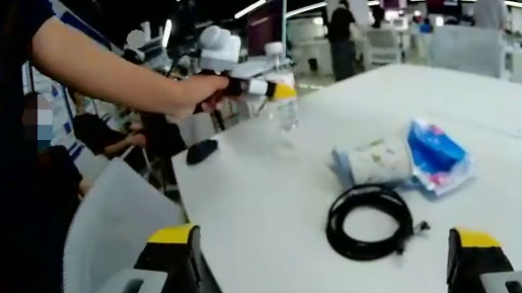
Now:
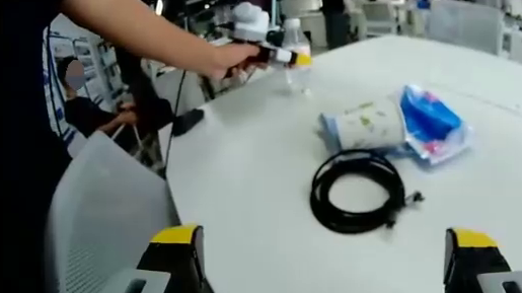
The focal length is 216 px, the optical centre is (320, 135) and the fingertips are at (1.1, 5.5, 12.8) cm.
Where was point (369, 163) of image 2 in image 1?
[380, 196]
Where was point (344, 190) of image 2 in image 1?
[357, 221]
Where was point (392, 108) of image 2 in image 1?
[400, 144]
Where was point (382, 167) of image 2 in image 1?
[392, 200]
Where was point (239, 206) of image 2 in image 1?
[257, 235]
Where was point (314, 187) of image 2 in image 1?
[330, 218]
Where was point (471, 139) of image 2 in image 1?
[475, 168]
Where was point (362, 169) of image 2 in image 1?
[373, 202]
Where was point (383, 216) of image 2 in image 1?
[393, 244]
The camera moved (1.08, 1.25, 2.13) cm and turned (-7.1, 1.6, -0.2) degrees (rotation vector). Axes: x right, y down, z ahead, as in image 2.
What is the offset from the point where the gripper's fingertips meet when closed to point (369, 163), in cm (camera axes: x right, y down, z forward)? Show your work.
In image 1: (380, 196)
Lens distortion: small
With the camera's turn undone = (380, 196) rotated by (7.1, -1.6, 0.2) degrees = (372, 168)
Shift in y = 168 - 163 = 5 px, too small to triangulate
Depth by eye: about 26.6 cm
Right of the camera: about 6.2 cm
Down from the camera: about 3.5 cm
Offset = (right, down, depth) - fingertips = (6.2, 3.5, 26.6) - (1.1, 5.5, 12.8) = (5.1, -2.0, 13.8) cm
Would the fingertips close on that exact spot? no
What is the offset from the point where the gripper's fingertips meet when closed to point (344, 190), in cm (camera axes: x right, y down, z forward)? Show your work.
In image 1: (357, 221)
Lens distortion: small
With the camera's turn undone = (357, 221) rotated by (7.1, -1.6, 0.2) degrees = (349, 191)
Shift in x = 349 - 344 = 5 px, too small to triangulate
Depth by eye: about 25.3 cm
Right of the camera: about 2.8 cm
Down from the camera: about 6.6 cm
Offset = (right, down, depth) - fingertips = (2.8, 6.6, 25.3) - (1.1, 5.5, 12.8) = (1.7, 1.1, 12.5) cm
Would the fingertips close on that exact spot? no
